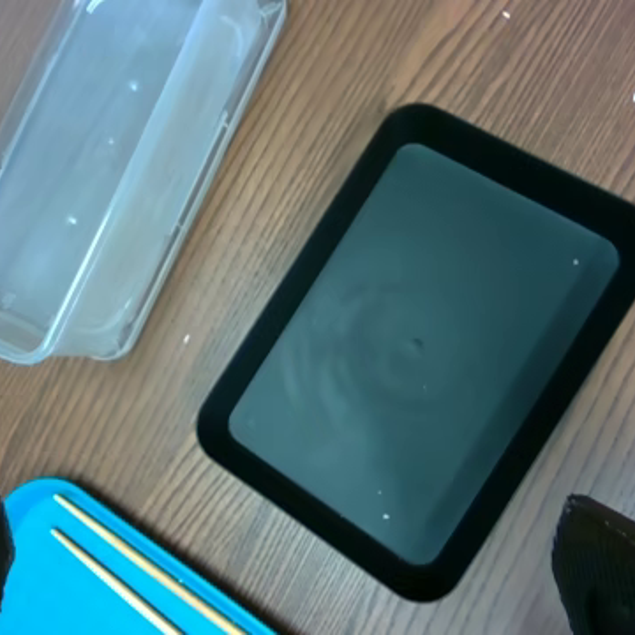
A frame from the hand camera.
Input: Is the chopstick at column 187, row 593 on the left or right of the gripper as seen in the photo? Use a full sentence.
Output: To center on the chopstick at column 187, row 593, the arm must translate left.
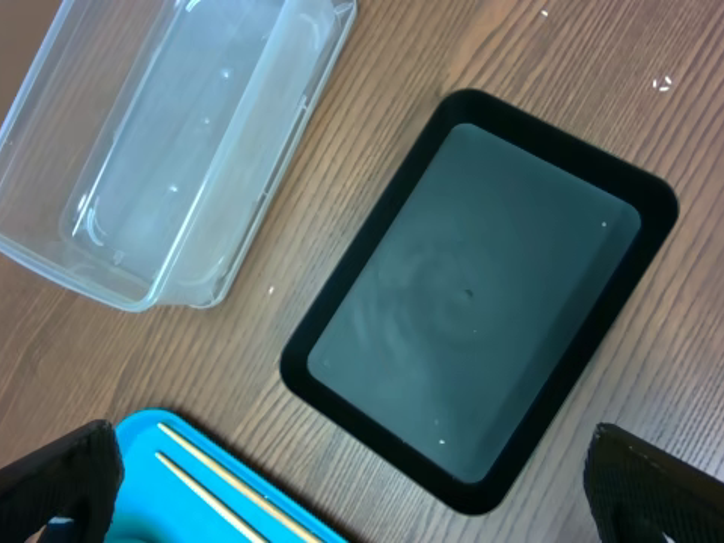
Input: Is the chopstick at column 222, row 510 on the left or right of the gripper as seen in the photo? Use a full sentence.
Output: To center on the chopstick at column 222, row 510, the arm must translate left.
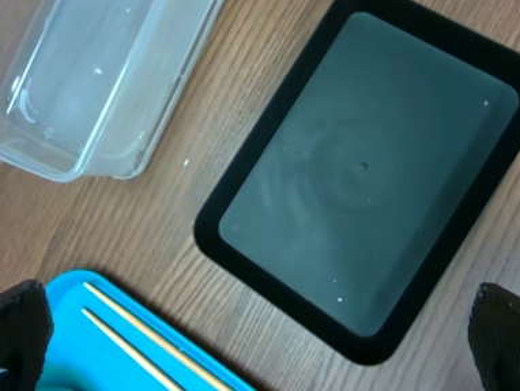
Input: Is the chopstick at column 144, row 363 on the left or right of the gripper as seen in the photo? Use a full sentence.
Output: To center on the chopstick at column 144, row 363, the arm must translate left.
